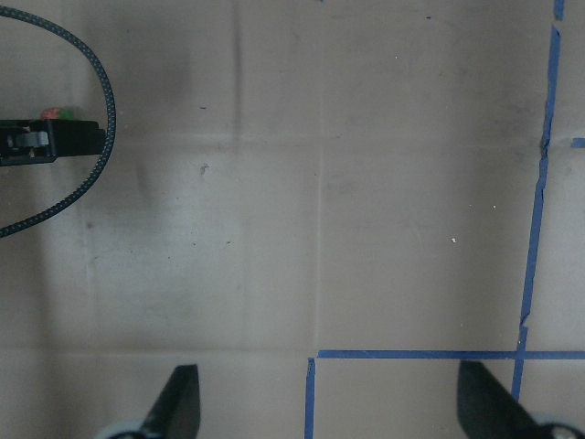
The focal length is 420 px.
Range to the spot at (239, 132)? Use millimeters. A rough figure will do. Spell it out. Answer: Four hundred thirty-eight millimetres
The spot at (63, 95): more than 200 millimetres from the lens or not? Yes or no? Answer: Yes
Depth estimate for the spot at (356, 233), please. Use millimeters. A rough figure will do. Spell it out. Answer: Four hundred sixty millimetres
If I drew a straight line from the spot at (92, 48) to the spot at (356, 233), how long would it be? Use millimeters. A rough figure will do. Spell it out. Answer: Three hundred twenty-nine millimetres
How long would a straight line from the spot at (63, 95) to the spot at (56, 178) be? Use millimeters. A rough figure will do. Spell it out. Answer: Eighty-six millimetres
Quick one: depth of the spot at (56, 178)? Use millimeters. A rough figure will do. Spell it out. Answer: Four hundred forty-eight millimetres
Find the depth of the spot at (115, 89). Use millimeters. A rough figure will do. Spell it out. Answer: Four hundred thirty millimetres
